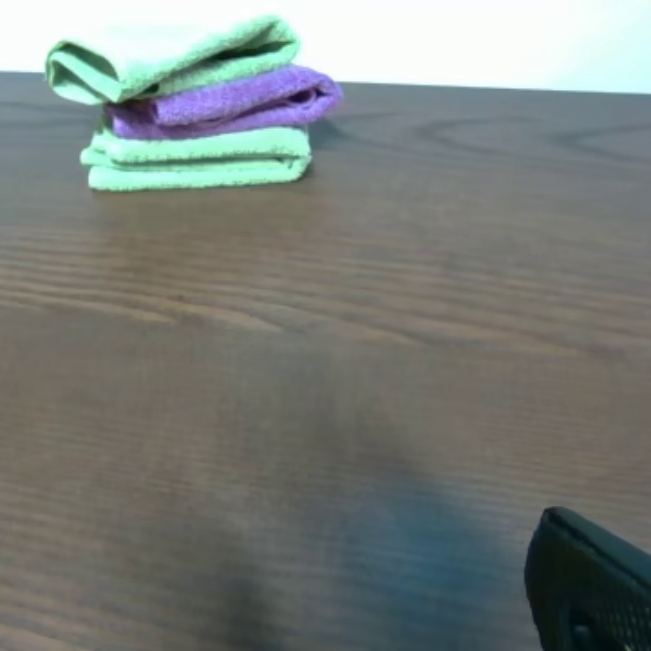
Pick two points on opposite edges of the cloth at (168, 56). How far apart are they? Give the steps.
Actual size ≈ 18.0 cm
Edge pixels: (46, 70), (297, 42)
Size in pixels = sqrt((297 - 46)^2 + (70 - 42)^2) = 253 px
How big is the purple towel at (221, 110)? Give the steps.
Actual size ≈ 15.8 cm
Edge pixels: (118, 134), (337, 85)
Size in pixels = sqrt((337 - 118)^2 + (134 - 85)^2) = 224 px
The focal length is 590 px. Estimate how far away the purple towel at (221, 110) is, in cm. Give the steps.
Distance from the camera = focal length * actual size / size in pixels = 590 * 15.8 / 224 = 41.6 cm
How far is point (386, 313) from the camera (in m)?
0.333
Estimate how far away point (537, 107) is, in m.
0.520
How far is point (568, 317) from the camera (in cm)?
32.7
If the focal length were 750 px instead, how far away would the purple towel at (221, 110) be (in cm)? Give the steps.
Distance from the camera = focal length * actual size / size in pixels = 750 * 15.8 / 224 = 52.9 cm
